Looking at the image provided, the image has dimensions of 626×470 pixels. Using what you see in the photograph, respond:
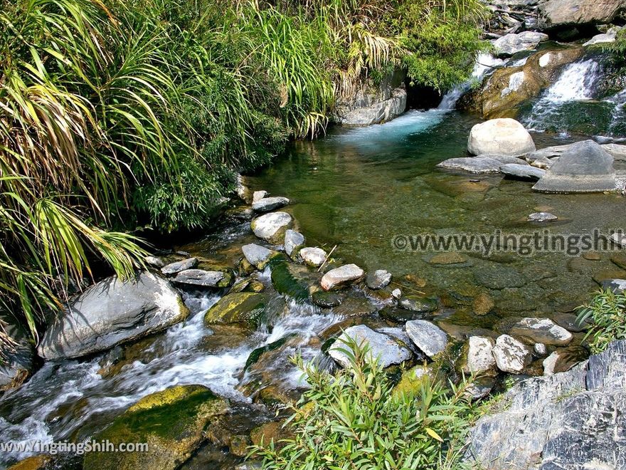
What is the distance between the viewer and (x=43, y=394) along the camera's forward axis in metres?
3.81

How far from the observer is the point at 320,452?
7.36ft

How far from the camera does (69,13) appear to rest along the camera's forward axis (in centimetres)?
463

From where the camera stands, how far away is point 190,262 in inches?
200

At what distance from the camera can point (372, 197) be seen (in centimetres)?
650

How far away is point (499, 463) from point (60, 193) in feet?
12.4

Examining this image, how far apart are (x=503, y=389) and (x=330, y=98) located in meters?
7.19

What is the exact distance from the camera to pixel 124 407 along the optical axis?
11.7 ft

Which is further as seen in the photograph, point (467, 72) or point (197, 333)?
point (467, 72)

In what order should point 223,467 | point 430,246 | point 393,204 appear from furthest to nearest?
point 393,204 → point 430,246 → point 223,467

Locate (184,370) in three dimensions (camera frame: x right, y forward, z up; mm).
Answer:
(-983, 3901, -1040)

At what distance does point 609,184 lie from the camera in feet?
20.3

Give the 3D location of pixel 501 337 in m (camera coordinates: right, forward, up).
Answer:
(1.32, 3.48, -0.72)

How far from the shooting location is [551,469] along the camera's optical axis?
77.0 inches

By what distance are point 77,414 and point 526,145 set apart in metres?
6.85

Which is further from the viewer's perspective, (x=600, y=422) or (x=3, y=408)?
(x=3, y=408)

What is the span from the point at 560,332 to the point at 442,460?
184 centimetres

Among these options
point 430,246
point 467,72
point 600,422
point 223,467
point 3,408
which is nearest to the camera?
point 600,422

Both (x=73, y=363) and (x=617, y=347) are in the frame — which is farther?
(x=73, y=363)

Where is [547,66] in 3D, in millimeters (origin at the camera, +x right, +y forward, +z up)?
(4845, 10261, 3477)

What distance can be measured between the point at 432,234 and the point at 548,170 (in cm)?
235

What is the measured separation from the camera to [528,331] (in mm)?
3626

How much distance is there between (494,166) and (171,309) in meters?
4.94
